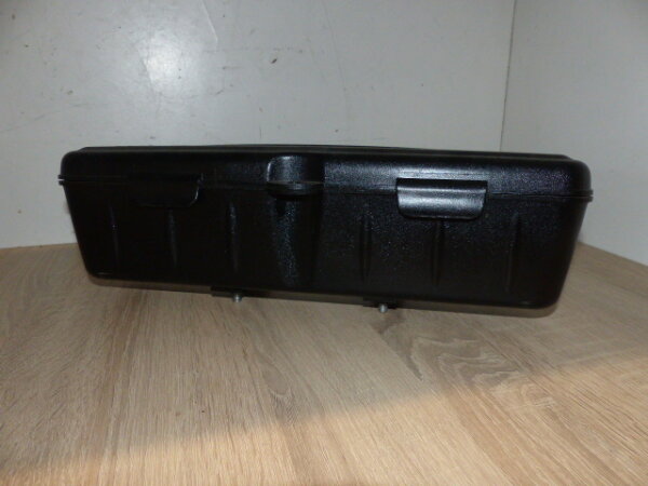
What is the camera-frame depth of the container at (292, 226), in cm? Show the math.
Edges: (69, 212), (577, 235)
Actual size across the line of sight ≈ 45.8 cm
Apparent size = √((577 - 69)² + (235 - 212)²) = 509 px
Focal length ≈ 490 px
Distance from the camera = focal length × actual size / apparent size = 490 × 45.8 / 509 = 44.1 cm
